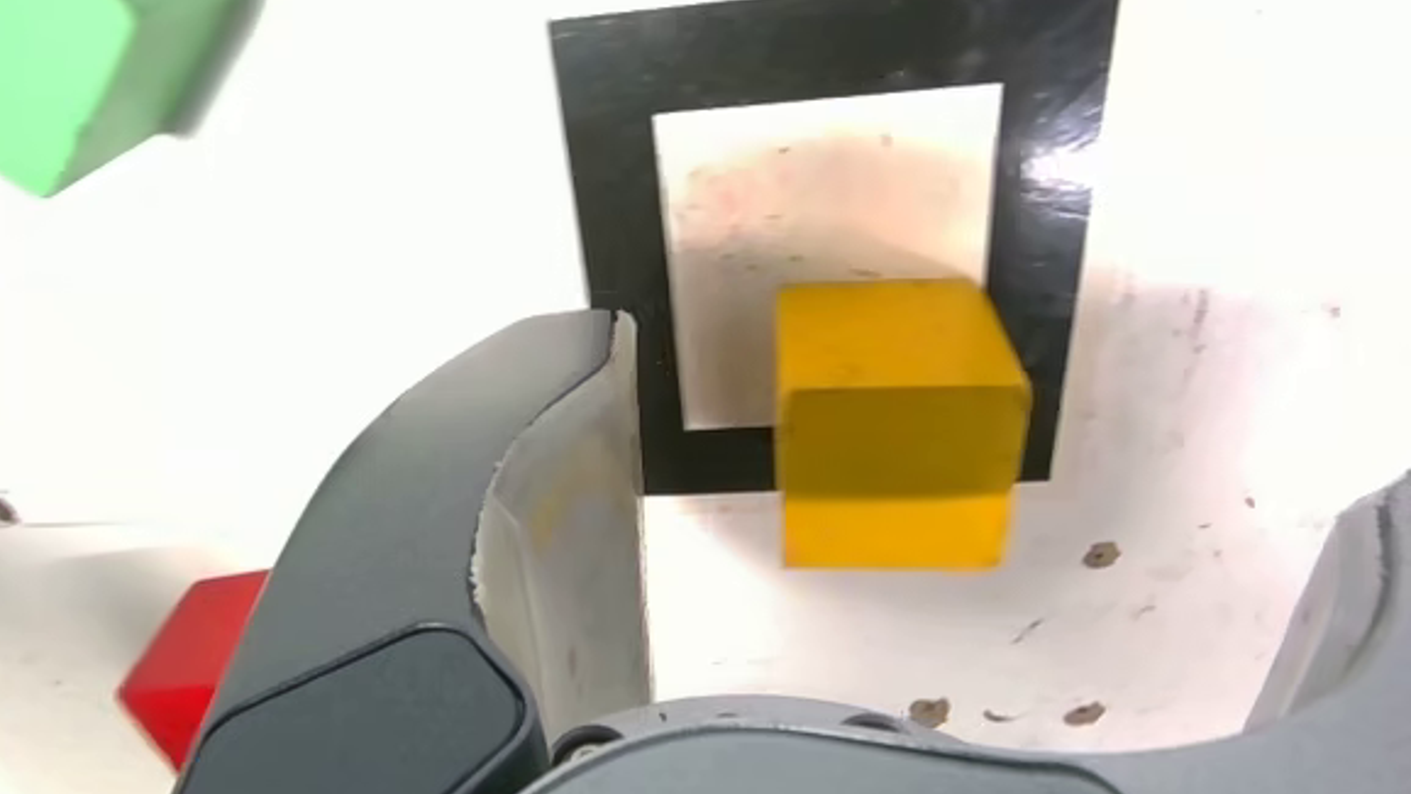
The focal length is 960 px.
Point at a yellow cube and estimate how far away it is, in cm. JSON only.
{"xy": [904, 392], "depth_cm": 15.1}
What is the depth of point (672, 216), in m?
0.19
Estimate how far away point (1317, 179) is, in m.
0.17
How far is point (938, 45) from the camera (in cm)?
16.5
